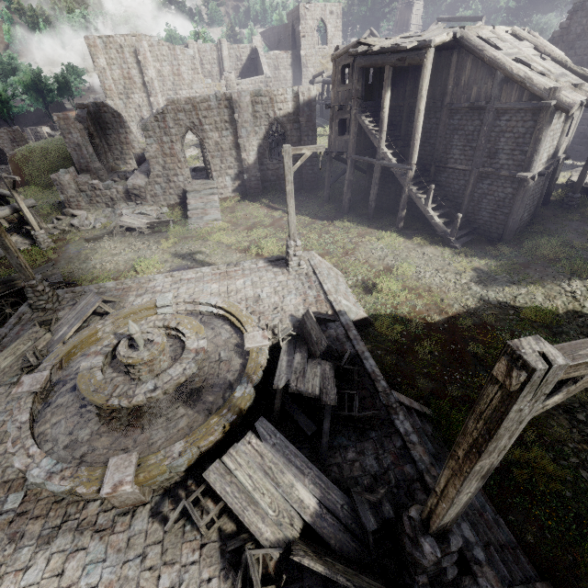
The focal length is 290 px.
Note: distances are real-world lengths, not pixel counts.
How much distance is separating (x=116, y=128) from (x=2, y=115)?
50.3 metres

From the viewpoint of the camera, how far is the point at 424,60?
1416 cm

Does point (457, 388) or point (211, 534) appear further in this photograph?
point (457, 388)

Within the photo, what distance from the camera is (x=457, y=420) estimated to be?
25.5 feet

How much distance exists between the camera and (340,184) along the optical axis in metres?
26.5

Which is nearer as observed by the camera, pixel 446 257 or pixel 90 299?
pixel 90 299

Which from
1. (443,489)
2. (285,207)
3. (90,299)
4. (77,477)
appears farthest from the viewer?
(285,207)

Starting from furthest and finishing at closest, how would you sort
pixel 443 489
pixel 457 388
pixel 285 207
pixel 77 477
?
pixel 285 207
pixel 457 388
pixel 77 477
pixel 443 489

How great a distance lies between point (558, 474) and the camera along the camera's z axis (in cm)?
692

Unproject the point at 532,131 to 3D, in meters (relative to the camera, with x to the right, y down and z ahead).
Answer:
(11.06, -7.52, 13.64)

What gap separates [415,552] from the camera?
4246mm

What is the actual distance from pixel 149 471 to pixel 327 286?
7.96m

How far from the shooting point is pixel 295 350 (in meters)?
8.41

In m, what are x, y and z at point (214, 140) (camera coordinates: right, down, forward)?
(-6.23, -12.06, 23.03)

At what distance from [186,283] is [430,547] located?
11.2 metres

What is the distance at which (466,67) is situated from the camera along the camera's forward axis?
14781 mm

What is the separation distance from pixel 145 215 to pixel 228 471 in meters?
22.9

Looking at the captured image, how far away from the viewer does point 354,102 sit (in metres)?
18.1

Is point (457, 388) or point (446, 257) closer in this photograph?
point (457, 388)

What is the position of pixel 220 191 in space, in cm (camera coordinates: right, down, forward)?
(-628, -880, 2527)

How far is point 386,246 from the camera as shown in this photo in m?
17.1

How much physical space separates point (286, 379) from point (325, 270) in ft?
23.9

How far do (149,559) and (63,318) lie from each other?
8.35 metres
